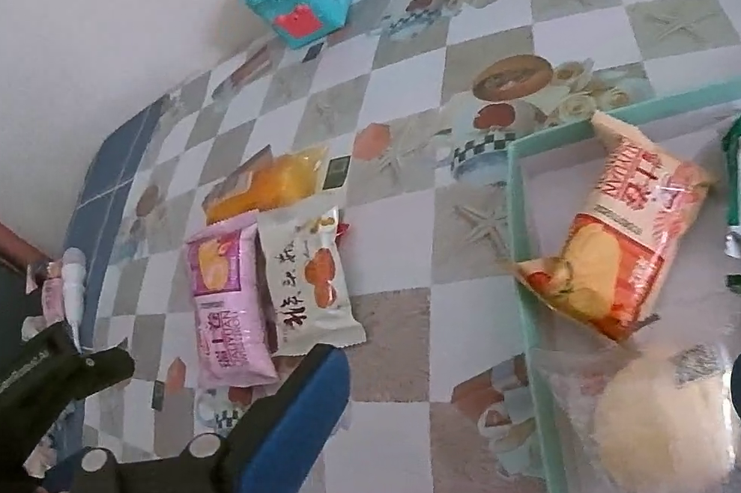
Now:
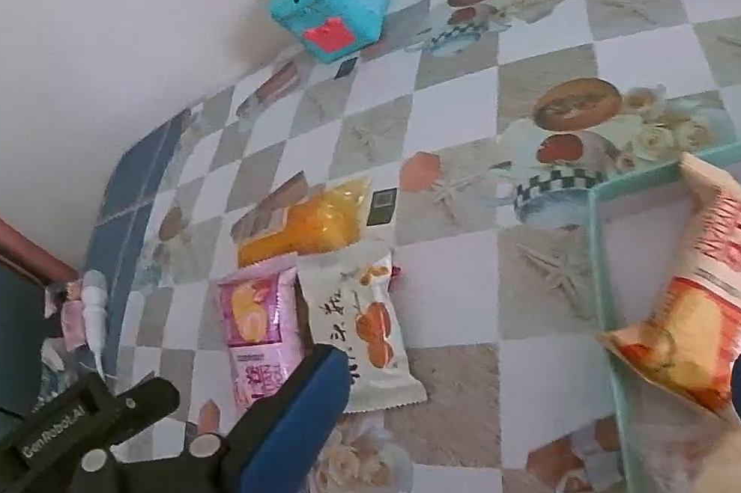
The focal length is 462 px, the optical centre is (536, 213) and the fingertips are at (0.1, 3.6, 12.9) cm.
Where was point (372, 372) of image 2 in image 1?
[317, 313]
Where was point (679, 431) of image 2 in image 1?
[585, 359]
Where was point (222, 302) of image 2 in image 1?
[190, 257]
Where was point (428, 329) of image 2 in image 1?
[370, 277]
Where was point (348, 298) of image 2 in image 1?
[300, 247]
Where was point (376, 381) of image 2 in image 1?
[320, 321]
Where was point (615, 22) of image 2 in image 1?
[555, 6]
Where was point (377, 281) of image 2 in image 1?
[325, 230]
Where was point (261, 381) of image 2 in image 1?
[221, 327]
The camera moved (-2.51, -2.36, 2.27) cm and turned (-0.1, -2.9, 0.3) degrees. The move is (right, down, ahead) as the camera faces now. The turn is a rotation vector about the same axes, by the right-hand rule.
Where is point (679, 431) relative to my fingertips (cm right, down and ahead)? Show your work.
Match in image 1: (585, 359)
Lens distortion: too large to triangulate
Depth by eye ≈ 15.0 cm
Right of the camera ≈ 5.3 cm
Down from the camera ≈ 8.0 cm
Offset = (right, down, depth) - fingertips = (5.3, 8.0, 15.0) - (0.1, 3.6, 12.9) = (5.2, 4.4, 2.1) cm
Between the fingers? no
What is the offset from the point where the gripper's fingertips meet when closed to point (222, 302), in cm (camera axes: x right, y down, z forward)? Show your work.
Match in image 1: (190, 257)
Lens distortion: too large to triangulate
Depth by eye ≈ 21.8 cm
Right of the camera ≈ -18.1 cm
Down from the camera ≈ 5.2 cm
Offset = (right, down, depth) - fingertips = (-18.1, 5.2, 21.8) - (0.1, 3.6, 12.9) = (-18.2, 1.6, 8.9) cm
Between the fingers? no
